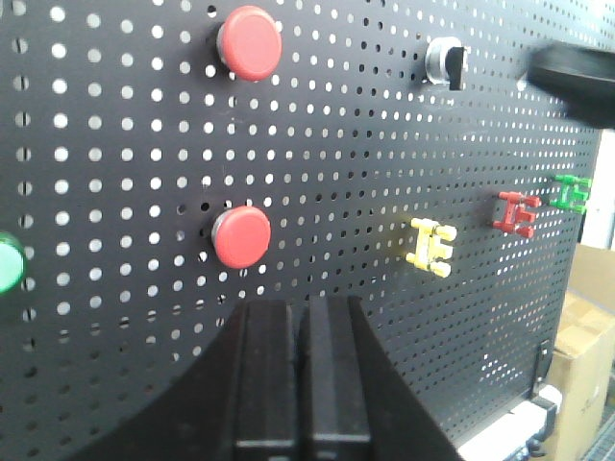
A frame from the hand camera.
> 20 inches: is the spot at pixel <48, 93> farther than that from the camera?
no
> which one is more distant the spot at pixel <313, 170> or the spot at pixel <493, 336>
The spot at pixel <493, 336>, by depth.
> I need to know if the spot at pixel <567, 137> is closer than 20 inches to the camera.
no
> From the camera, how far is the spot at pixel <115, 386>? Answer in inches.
Approximately 10.8 inches.
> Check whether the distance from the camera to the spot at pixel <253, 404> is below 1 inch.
no
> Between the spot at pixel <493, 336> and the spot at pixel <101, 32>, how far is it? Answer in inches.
It comes to 22.2 inches.
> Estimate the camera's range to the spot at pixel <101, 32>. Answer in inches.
About 8.9 inches.
